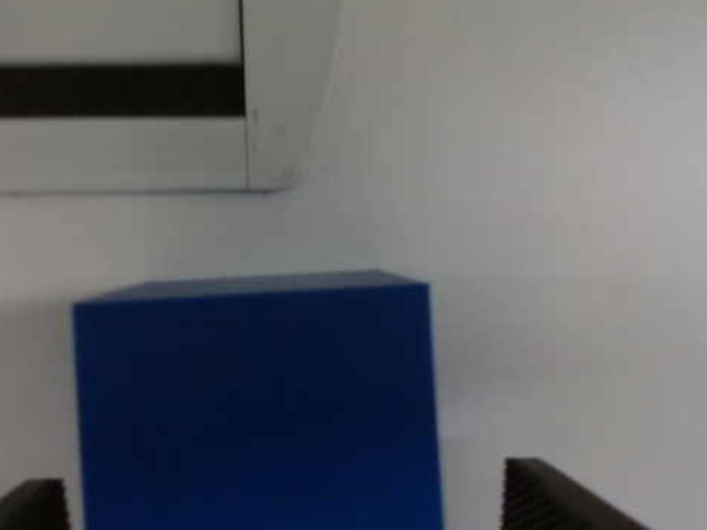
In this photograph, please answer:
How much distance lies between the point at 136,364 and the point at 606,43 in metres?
0.119

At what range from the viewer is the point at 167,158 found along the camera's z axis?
0.472ft

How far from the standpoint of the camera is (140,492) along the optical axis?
0.114 m

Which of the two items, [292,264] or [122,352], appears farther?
[292,264]

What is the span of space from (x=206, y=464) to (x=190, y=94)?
3.09 inches

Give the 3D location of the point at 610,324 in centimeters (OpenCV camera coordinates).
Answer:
(5.7, 1.3, 15.4)

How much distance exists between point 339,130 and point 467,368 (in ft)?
0.199

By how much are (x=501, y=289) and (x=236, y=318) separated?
65 mm

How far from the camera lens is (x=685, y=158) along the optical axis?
5.99 inches

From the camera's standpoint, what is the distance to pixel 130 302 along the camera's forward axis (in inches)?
4.43

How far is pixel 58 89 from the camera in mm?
143

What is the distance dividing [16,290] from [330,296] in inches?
2.98

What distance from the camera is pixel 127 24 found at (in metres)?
0.141

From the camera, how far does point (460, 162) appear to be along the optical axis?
14.9cm

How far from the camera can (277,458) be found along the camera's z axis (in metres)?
0.116

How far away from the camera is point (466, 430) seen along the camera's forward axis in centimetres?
15.5

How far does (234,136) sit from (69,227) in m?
0.042

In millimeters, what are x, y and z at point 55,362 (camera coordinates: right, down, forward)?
(-67, 22, 146)

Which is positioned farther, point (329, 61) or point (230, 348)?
point (329, 61)

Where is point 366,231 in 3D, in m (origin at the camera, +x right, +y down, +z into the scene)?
(0.003, -0.007, 0.148)

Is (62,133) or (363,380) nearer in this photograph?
(363,380)
